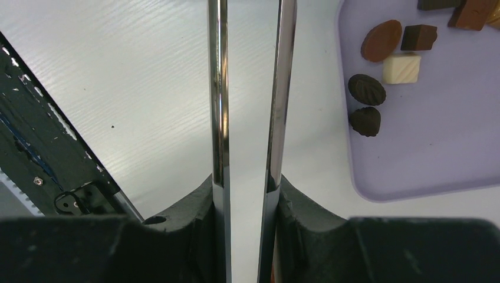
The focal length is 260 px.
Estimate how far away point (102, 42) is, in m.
0.249
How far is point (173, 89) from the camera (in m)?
0.261
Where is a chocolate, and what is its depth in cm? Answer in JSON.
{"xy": [381, 42], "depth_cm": 21.4}
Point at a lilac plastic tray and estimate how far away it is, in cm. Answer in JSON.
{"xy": [431, 154], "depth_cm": 26.3}
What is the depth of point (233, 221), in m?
0.318
